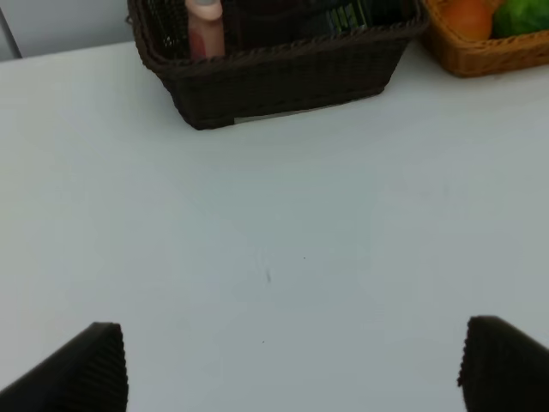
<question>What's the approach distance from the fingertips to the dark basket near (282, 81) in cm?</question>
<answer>44.4 cm</answer>
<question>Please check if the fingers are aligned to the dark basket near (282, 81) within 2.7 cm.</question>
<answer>Yes</answer>
